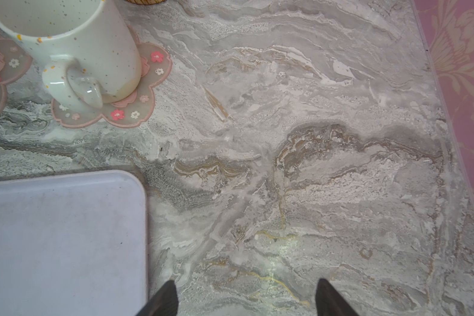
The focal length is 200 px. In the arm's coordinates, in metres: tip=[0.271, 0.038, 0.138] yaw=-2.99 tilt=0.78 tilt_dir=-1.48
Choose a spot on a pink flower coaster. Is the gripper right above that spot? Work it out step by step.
Pink flower coaster: pixel (6, 56)
Where the gripper would land: (235, 264)
Offset right in the picture ≈ -0.294 m
Offset up in the picture ≈ 0.234 m
Picture right, in the arm's axes = (cos(yaw), sin(yaw)) = (cos(-2.99), sin(-2.99)) = (-0.989, -0.151)
Picture up, in the arm's axes = (-sin(yaw), cos(yaw)) = (0.151, -0.989)
Move = offset right · picture right + offset up · picture up = -0.294 · (-0.989, -0.151) + 0.234 · (0.151, -0.989) = (0.326, -0.187) m
Goal = tip + move = (0.271, 0.038) + (0.326, -0.187) = (0.597, -0.149) m
Length of the move = √(0.326² + (-0.187)²) = 0.376 m
Lined up (within 0.02 m)? 0.376 ≥ 0.02, so no
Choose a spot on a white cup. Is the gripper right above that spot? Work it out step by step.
White cup: pixel (74, 35)
Where the gripper would land: (235, 264)
Offset right in the picture ≈ -0.134 m
Offset up in the picture ≈ 0.170 m
Picture right, in the arm's axes = (cos(yaw), sin(yaw)) = (cos(-2.99), sin(-2.99)) = (-0.989, -0.151)
Picture up, in the arm's axes = (-sin(yaw), cos(yaw)) = (0.151, -0.989)
Move = offset right · picture right + offset up · picture up = -0.134 · (-0.989, -0.151) + 0.170 · (0.151, -0.989) = (0.158, -0.148) m
Goal = tip + move = (0.271, 0.038) + (0.158, -0.148) = (0.429, -0.110) m
Length of the move = √(0.158² + (-0.148)²) = 0.216 m
Lined up (within 0.02 m)? 0.216 ≥ 0.02, so no
